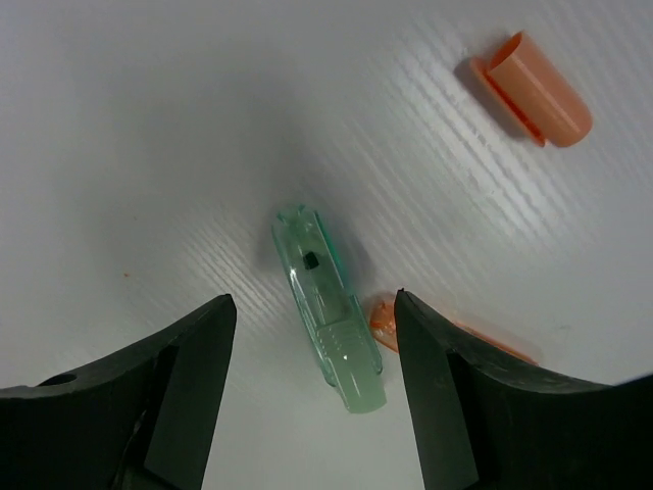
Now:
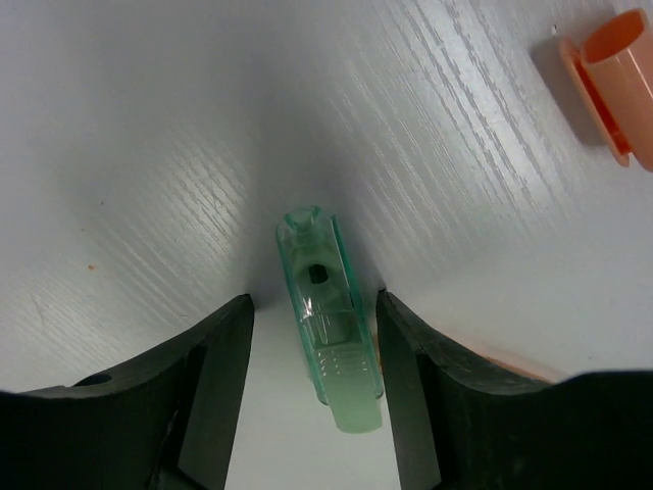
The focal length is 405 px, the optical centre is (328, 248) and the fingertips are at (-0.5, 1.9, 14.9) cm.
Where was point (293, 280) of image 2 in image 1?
[290, 269]
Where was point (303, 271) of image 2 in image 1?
[298, 259]
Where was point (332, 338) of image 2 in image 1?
[328, 317]
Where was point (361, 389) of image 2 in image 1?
[362, 365]
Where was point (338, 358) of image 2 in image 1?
[336, 335]
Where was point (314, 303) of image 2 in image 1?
[309, 287]
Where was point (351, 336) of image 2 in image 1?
[345, 313]
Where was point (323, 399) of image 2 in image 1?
[331, 381]
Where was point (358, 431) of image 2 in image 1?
[365, 410]
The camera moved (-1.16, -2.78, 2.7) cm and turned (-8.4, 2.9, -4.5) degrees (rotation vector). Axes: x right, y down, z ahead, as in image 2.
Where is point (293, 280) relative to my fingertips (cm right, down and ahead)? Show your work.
Same point in image 1: (290, 269)
Lens distortion: small
Without the rotation = (290, 269) rotated by (8.4, -2.9, 4.5) degrees = (270, 206)
Parallax in y = 206 − 280 = -74 px
Pixels from centre = 206 − 248 = -42 px
Depth = (focal length × move down − pixels from centre × move ahead) / parallax = (405 × (-2.78) − (-42) × 2.7) / (-74) = (-1125.9 − (-113.4)) / (-74) = -1012.5 / (-74) = 13.7 cm
Right of the camera = (x − centre x) × depth / focal length = (293 − 328) × 13.7 / 405 = -1.2 cm
Down from the camera = (y − centre y) × depth / focal length = (280 − 248) × 13.7 / 405 = 1.1 cm
Offset = (right, down, depth) − fingertips = (-1.2, 1.1, 13.7) − (-0.5, 1.9, 14.9) = (-0.7, -0.8, -1.2) cm
Would the fingertips close on that exact spot? maybe
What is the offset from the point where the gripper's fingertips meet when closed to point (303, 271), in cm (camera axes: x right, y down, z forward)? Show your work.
Same point in image 1: (298, 259)
Lens distortion: small
Without the rotation = (298, 259) rotated by (8.4, -2.9, 4.5) degrees = (279, 196)
Parallax in y = 196 − 271 = -75 px
Pixels from centre = 196 − 248 = -52 px
Depth = (focal length × move down − pixels from centre × move ahead) / parallax = (405 × (-2.78) − (-52) × 2.7) / (-75) = (-1125.9 − (-140.4)) / (-75) = -985.5 / (-75) = 13.1 cm
Right of the camera = (x − centre x) × depth / focal length = (303 − 328) × 13.1 / 405 = -0.8 cm
Down from the camera = (y − centre y) × depth / focal length = (271 − 248) × 13.1 / 405 = 0.7 cm
Offset = (right, down, depth) − fingertips = (-0.8, 0.7, 13.1) − (-0.5, 1.9, 14.9) = (-0.3, -1.2, -1.8) cm
Would the fingertips close on that exact spot? no
